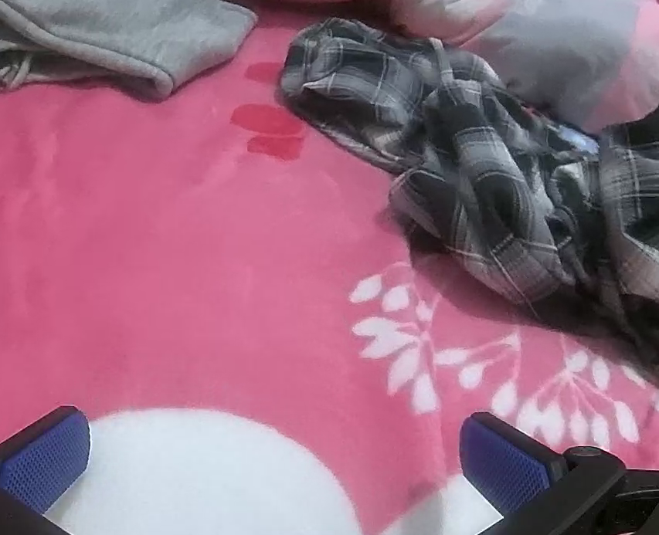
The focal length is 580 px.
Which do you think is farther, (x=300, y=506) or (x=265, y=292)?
(x=265, y=292)

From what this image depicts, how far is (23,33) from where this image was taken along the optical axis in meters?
0.29

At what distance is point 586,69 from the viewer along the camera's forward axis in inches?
18.94

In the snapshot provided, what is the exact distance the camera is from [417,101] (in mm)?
375

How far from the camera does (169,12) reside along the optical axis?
35.5 centimetres

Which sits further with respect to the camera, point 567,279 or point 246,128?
point 246,128

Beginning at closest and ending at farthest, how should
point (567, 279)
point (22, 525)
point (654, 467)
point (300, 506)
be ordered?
point (22, 525)
point (300, 506)
point (654, 467)
point (567, 279)

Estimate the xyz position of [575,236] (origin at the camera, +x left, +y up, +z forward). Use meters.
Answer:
(-0.111, 0.014, 0.248)

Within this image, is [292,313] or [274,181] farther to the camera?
[274,181]

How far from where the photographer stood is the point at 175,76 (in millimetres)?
330

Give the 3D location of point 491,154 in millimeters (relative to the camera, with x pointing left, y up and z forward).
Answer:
(-75, 52, 260)

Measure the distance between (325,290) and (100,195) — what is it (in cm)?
10.5

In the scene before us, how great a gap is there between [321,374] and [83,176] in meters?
0.14

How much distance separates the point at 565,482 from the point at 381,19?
550 mm

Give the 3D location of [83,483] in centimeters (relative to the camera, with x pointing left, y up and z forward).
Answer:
(6.4, -5.7, 13.7)

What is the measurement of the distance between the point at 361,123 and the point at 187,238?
0.17 metres

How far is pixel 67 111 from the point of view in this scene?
11.34 inches

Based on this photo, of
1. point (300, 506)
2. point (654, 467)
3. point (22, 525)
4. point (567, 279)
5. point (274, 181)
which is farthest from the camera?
point (274, 181)

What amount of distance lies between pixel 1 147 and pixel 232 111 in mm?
145

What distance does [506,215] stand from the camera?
245mm

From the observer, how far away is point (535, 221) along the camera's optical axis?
244mm

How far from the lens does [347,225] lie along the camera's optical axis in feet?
0.91
